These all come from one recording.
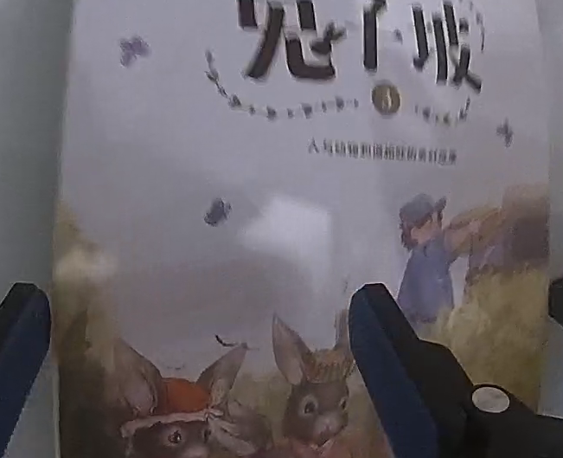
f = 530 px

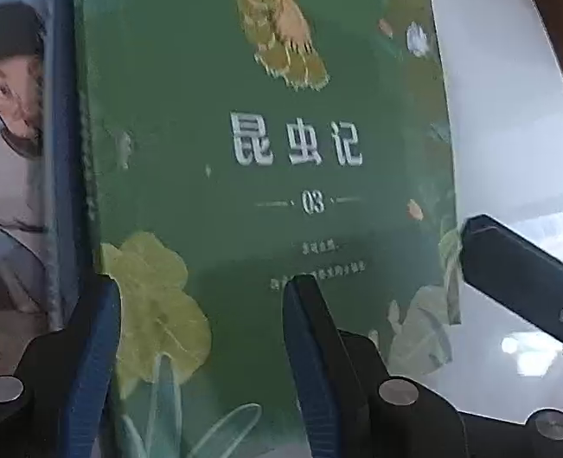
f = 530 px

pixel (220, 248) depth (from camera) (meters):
0.163
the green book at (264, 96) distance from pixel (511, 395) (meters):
0.243
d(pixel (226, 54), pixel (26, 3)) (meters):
0.069
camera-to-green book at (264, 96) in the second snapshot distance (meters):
0.182
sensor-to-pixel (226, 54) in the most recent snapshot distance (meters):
0.173
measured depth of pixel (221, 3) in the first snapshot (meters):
0.127
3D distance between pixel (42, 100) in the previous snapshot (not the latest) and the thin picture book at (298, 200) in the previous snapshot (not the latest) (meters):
0.071
